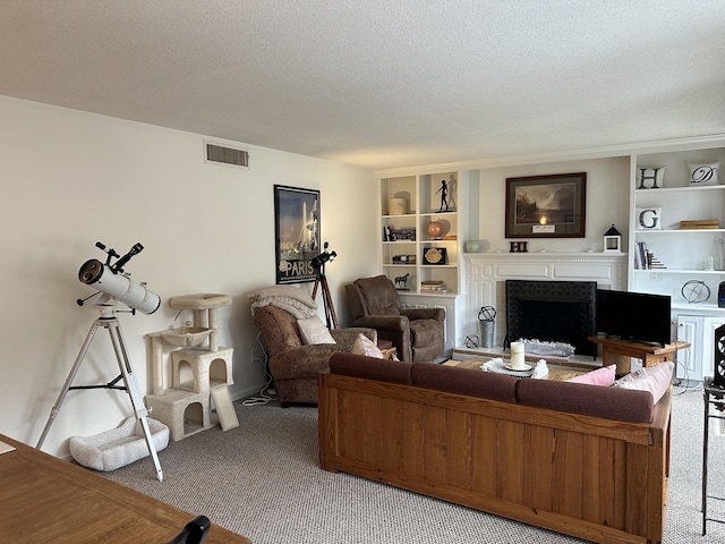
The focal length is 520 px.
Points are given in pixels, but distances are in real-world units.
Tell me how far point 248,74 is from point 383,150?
259 cm

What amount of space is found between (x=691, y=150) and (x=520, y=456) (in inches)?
164

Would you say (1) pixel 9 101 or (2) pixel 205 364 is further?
(2) pixel 205 364

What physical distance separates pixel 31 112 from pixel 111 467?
230cm

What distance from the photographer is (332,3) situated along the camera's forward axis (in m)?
2.01

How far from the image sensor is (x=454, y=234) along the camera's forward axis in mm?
6656

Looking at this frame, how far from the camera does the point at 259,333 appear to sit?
503 centimetres

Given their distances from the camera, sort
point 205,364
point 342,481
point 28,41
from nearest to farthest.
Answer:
1. point 28,41
2. point 342,481
3. point 205,364

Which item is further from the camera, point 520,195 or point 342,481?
point 520,195

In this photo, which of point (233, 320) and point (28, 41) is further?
point (233, 320)

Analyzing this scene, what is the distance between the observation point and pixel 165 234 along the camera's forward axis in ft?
13.6

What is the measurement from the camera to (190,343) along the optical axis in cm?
392

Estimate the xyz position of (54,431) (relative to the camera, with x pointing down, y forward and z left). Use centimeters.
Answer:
(105, 344, 204)

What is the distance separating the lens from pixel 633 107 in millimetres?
3725

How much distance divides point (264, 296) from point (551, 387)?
2805mm

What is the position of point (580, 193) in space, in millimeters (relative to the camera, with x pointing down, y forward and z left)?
(-896, 5910, -2481)

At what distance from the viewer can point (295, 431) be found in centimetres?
399

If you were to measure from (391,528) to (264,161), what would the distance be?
3.58 metres

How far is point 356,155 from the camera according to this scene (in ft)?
18.5

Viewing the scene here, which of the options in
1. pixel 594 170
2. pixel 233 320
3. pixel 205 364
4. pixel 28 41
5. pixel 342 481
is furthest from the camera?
pixel 594 170

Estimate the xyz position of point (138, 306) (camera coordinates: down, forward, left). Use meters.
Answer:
(0.23, 3.47, 1.49)

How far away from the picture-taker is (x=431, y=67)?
9.05 feet

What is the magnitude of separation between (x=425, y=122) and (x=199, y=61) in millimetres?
1966
